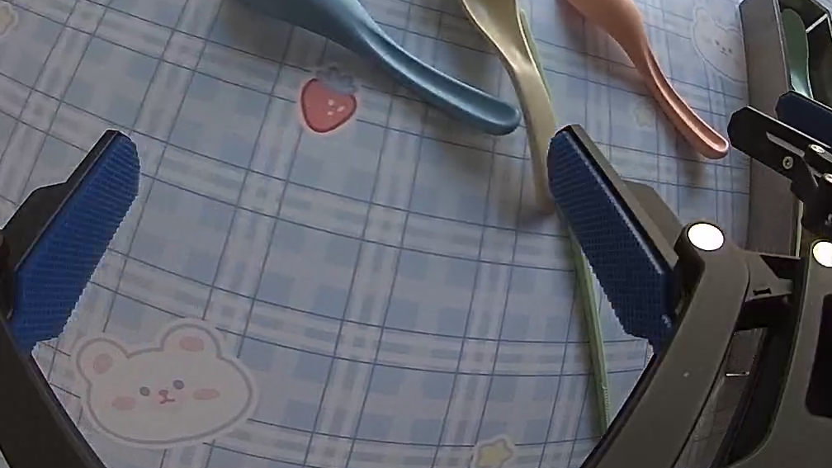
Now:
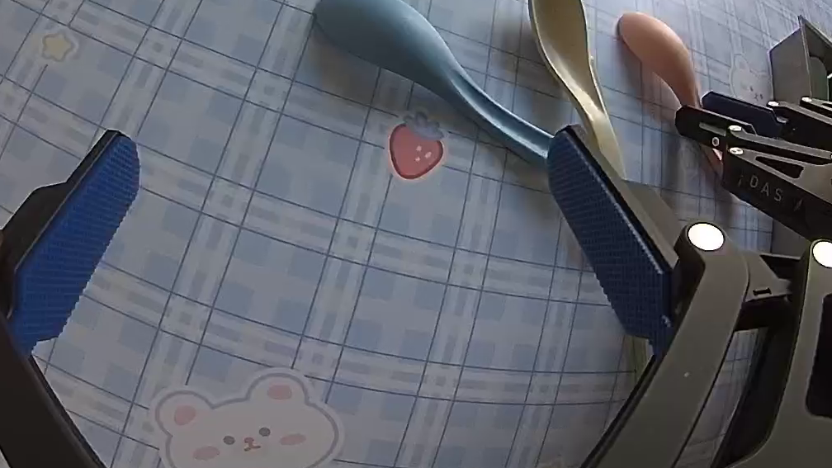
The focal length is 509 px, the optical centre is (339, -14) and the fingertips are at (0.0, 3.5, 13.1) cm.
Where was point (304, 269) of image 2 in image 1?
[214, 220]
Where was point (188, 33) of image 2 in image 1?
[113, 2]
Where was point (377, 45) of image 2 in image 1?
[290, 5]
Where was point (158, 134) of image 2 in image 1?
[82, 93]
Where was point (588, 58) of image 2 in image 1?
[516, 10]
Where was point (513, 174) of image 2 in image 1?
[433, 128]
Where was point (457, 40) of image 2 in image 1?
out of view
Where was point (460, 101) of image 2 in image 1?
[375, 57]
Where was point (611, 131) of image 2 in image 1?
[539, 83]
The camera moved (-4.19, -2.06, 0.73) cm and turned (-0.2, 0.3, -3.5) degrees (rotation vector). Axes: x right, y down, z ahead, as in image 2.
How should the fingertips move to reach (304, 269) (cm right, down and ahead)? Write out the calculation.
In image 1: (214, 220)
Lens distortion: too large to triangulate
Estimated depth ≈ 17.2 cm
Right of the camera ≈ -1.3 cm
Down from the camera ≈ 10.8 cm
From the fingertips = (right, down, depth) - fingertips = (-1.3, 10.8, 17.2) - (0.0, 3.5, 13.1) = (-1.3, 7.3, 4.1) cm
Is that point where the fingertips would close? no
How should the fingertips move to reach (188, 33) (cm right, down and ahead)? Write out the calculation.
In image 1: (113, 2)
Lens distortion: too large to triangulate
Estimated depth ≈ 21.5 cm
Right of the camera ≈ -6.6 cm
Down from the camera ≈ 2.1 cm
From the fingertips = (right, down, depth) - fingertips = (-6.6, 2.1, 21.5) - (0.0, 3.5, 13.1) = (-6.6, -1.4, 8.4) cm
Is that point where the fingertips would close? no
